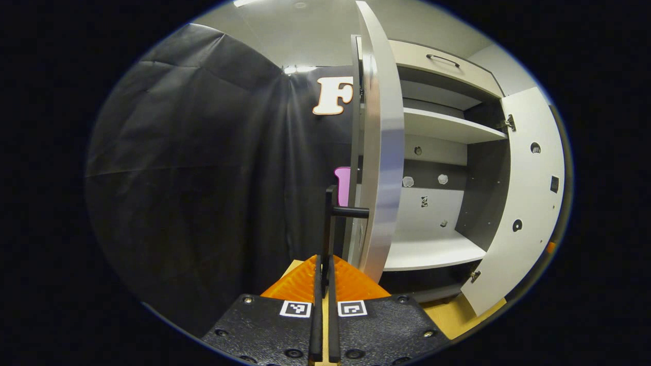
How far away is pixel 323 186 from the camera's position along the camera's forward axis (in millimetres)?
795

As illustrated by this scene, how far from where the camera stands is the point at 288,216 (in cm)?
82.6

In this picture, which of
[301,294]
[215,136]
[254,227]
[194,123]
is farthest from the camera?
[254,227]

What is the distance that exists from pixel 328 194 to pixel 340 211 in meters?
0.02

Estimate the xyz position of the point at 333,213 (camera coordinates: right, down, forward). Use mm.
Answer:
(7, 27, 125)

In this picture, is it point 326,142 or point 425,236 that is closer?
point 425,236

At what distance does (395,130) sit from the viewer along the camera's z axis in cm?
10.5

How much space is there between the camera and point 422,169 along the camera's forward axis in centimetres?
50.3

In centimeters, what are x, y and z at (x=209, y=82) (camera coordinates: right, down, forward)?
(-36.8, -36.5, 32.6)

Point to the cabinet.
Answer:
[439, 64]

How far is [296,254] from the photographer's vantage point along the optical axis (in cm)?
84.7

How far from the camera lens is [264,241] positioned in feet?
2.19

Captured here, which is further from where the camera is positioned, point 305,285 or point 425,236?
point 425,236

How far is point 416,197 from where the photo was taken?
1.699 ft

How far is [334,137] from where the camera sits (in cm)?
76.5

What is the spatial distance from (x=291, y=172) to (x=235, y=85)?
528mm

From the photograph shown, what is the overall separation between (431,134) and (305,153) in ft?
1.85

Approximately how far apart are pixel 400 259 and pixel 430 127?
1.337 feet
